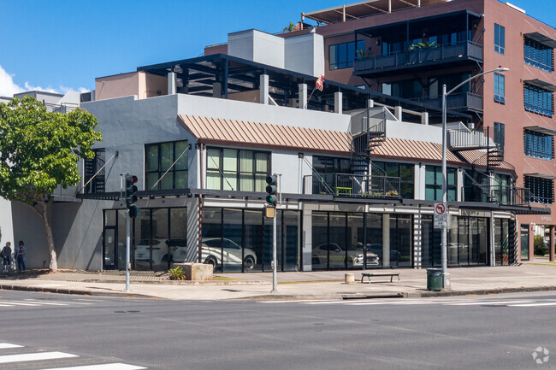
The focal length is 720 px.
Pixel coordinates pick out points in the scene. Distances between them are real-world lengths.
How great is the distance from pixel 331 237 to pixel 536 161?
94.1 ft

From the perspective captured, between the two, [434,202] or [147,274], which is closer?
[147,274]

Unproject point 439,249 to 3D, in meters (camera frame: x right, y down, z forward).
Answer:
(9.61, 3.87, 43.12)

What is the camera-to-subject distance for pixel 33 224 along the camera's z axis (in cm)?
3862

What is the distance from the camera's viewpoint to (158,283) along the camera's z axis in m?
29.9

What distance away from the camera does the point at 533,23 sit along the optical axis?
59.8 meters

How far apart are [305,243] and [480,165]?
595 inches

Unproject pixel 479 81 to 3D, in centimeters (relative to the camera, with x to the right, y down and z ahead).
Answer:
(1486, -763, 5338)

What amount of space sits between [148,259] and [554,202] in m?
40.1

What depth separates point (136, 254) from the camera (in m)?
35.2

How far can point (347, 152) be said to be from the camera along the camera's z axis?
3862cm

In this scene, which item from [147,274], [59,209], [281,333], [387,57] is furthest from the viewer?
[387,57]

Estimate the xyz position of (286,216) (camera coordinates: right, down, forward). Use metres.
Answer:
(0.41, 1.58, 36.22)

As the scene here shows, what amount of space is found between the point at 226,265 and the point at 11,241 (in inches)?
491

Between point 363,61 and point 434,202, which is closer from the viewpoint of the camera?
point 434,202

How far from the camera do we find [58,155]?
108ft

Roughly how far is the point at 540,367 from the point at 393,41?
5135cm

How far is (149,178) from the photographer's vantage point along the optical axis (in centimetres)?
3500

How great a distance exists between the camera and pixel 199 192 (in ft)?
105

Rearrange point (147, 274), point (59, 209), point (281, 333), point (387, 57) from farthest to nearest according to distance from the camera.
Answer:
point (387, 57), point (59, 209), point (147, 274), point (281, 333)

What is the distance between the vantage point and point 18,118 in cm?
3300

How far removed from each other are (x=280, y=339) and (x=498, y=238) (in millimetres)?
36965

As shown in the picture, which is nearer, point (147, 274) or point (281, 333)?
point (281, 333)
